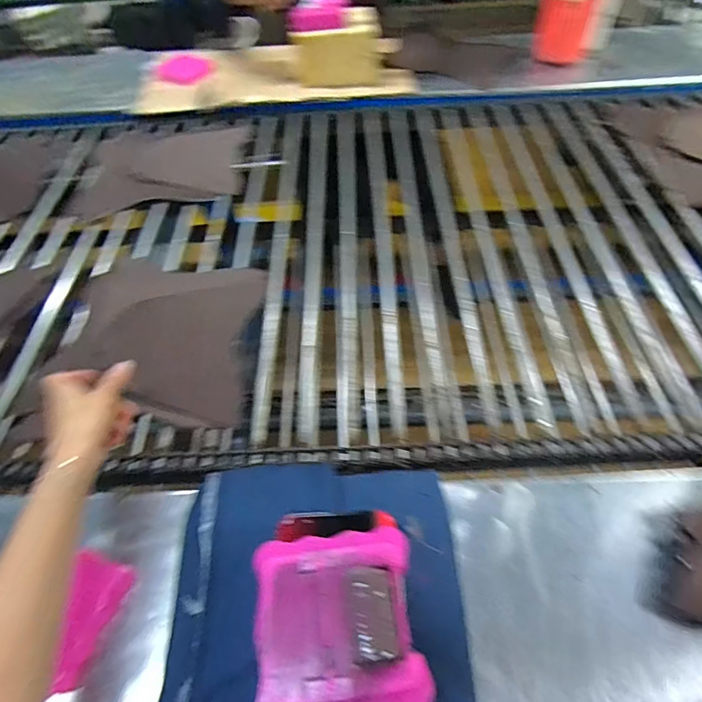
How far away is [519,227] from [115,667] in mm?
781

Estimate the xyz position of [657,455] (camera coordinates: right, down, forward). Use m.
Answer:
(0.343, 0.117, 0.500)

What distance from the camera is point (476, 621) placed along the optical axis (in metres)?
0.40

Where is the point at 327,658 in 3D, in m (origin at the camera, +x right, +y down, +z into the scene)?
(-0.015, 0.195, 0.283)

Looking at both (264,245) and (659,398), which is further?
(264,245)

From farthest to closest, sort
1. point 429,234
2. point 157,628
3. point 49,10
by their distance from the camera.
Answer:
point 49,10 → point 429,234 → point 157,628

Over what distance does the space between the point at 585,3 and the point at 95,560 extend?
1344 millimetres

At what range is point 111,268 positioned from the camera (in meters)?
0.73

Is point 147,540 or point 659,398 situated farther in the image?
point 659,398

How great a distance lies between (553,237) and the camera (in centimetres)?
73.5

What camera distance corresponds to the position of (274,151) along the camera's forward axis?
0.92m

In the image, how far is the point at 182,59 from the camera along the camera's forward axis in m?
1.09

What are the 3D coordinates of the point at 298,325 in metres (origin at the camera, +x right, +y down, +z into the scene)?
(-0.076, -0.036, 0.642)

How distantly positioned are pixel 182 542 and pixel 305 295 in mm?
370

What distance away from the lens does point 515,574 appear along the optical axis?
16.83 inches

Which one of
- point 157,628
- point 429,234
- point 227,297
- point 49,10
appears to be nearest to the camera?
point 157,628

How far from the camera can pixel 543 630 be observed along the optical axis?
40.3 centimetres

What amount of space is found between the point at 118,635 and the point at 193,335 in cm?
35.4

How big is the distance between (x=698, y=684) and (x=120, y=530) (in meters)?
0.54

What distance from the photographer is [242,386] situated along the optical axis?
23.29 inches

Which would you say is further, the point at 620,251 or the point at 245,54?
the point at 245,54

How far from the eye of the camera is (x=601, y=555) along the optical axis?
43.2cm

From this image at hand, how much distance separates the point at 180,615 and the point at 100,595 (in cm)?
7.7
